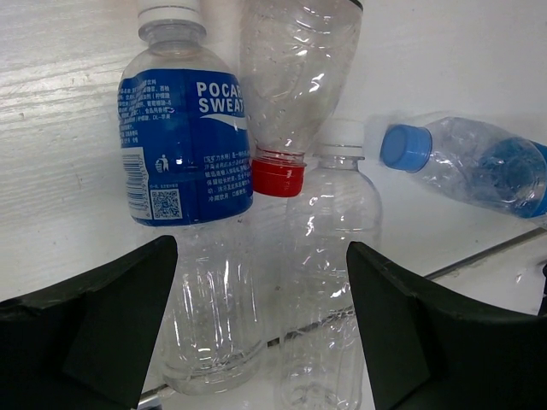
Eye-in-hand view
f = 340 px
The red-capped bottle at x=290, y=78 appears at a camera distance of 17.2 centimeters.
In camera coordinates, point x=24, y=79 has a depth of 16.8 centimeters.
The camera is separated from the blue-capped bottle at x=470, y=158 by 28.1 centimeters.
The real-world distance between the blue-capped bottle at x=470, y=158 and the red-capped bottle at x=290, y=78 is approximately 19.3 centimeters.
In camera coordinates, the blue-labelled bottle at x=185, y=145 has a depth of 14.7 centimeters.
The estimated depth of point x=117, y=71 from the camera is 18.1 centimeters.
